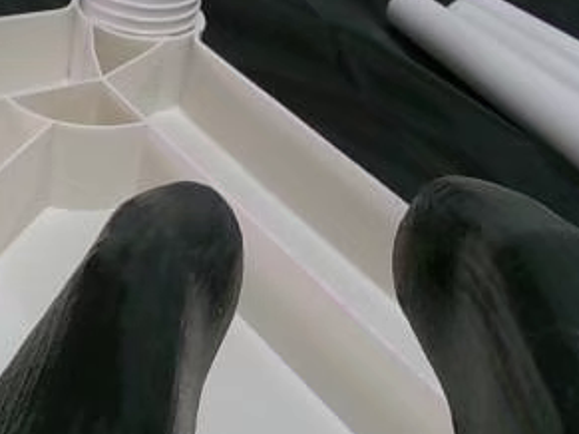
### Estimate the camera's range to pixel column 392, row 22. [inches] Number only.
18.7

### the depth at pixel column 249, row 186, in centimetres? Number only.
30.5

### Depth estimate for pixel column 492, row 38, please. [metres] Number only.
0.439

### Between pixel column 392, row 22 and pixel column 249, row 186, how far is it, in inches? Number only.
8.3

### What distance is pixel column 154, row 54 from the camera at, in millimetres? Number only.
316

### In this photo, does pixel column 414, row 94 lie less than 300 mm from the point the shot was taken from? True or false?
False

